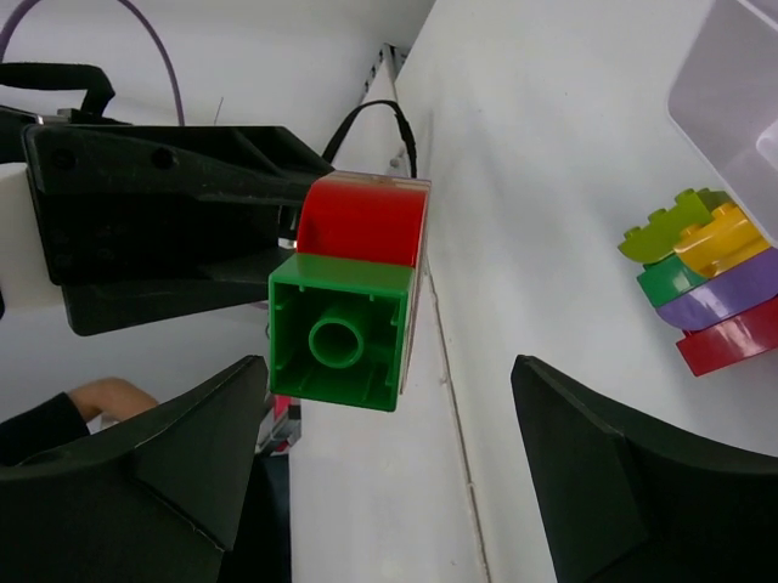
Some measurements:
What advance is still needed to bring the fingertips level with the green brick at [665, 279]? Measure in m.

0.081 m

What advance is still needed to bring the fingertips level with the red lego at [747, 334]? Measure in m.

0.043 m

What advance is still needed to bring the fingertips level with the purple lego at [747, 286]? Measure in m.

0.058 m

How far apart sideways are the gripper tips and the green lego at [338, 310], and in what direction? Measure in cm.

1.1 cm left

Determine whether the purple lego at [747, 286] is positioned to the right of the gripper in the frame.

Yes

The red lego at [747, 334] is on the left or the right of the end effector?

Right

